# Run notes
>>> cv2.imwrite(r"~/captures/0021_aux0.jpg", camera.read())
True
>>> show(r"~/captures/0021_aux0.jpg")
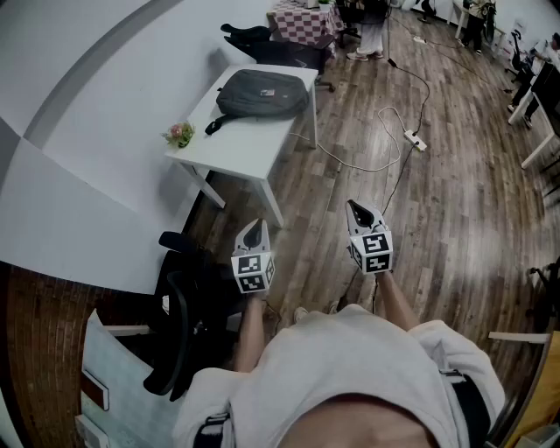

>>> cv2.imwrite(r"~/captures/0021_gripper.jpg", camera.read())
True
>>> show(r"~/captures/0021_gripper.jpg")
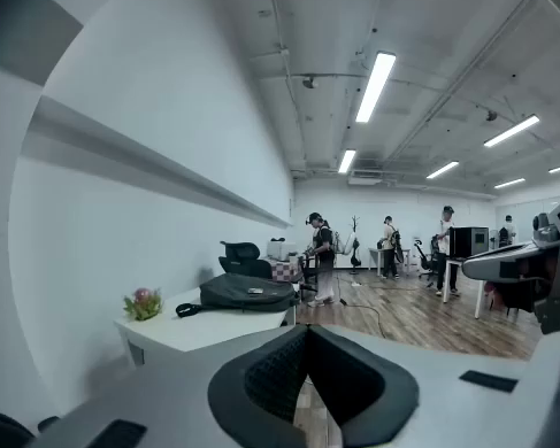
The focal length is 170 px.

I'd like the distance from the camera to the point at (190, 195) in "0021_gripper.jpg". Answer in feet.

4.0

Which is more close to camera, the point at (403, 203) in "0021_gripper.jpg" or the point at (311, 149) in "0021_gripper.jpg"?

point at (311, 149) in "0021_gripper.jpg"

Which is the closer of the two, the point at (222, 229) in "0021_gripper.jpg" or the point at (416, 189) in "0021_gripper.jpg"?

point at (222, 229) in "0021_gripper.jpg"

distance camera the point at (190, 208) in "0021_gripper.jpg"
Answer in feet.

4.0

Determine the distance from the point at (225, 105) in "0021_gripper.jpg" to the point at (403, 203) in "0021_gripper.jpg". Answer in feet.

18.6

